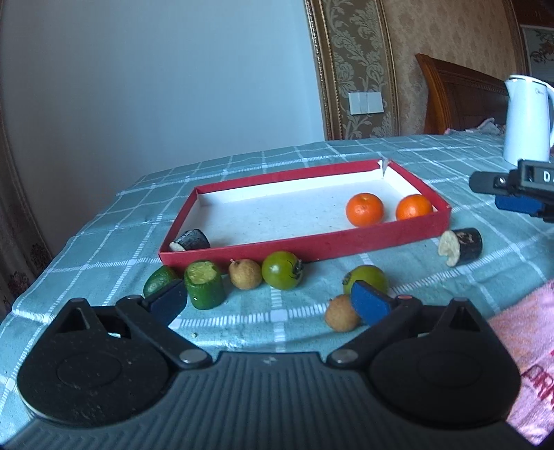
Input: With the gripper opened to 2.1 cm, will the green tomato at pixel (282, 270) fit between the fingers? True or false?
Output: False
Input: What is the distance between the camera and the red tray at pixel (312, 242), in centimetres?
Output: About 23.1 cm.
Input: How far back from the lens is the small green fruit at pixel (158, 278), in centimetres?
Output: I'd estimate 21.6 cm.
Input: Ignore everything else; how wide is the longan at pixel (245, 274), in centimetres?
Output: Close to 2.8 cm.
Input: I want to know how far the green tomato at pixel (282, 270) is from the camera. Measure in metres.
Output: That's 0.205 m.
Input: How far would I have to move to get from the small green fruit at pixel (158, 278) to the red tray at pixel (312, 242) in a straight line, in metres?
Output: About 0.144 m.
